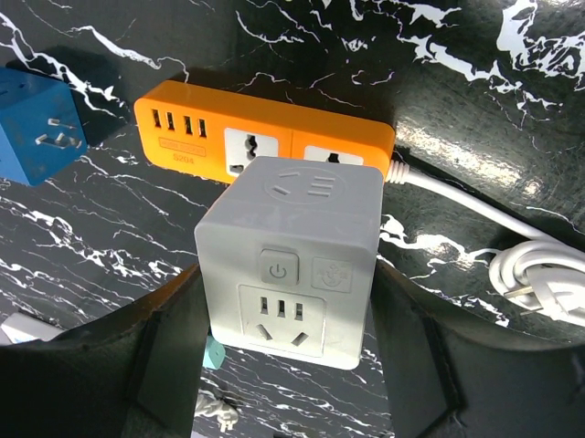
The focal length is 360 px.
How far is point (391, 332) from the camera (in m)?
0.114
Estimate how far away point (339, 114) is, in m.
0.209
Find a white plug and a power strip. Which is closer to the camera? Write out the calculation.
White plug: at (287, 239), depth ≈ 10.8 cm
Power strip: at (199, 131), depth ≈ 21.6 cm
Compare the depths: 10.8 < 21.6
Closer to the camera: white plug
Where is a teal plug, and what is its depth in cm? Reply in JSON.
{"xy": [214, 356], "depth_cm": 43.7}
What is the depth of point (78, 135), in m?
0.282
